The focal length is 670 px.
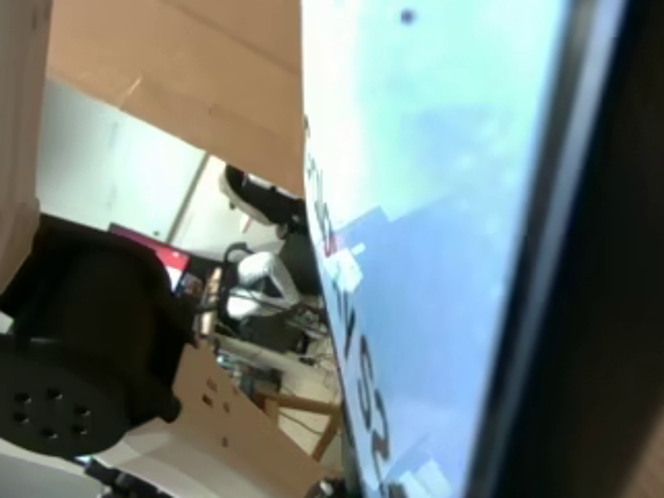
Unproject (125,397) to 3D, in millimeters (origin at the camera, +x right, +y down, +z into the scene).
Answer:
(-88, 64, 294)

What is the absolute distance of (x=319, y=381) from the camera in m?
3.62

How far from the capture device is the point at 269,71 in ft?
2.99

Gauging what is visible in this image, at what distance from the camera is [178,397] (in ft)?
1.06

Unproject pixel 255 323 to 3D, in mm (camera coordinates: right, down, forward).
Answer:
(-399, 401, 3626)

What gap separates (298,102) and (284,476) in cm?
65.0

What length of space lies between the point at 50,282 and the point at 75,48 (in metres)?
0.67

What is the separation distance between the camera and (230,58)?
2.957ft

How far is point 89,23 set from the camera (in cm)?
87.4

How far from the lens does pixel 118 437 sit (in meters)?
0.31

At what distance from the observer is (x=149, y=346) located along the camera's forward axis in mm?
316

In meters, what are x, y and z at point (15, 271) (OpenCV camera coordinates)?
(-0.132, 0.010, 0.294)

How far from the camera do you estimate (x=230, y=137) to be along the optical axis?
3.111 ft

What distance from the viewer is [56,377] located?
285mm
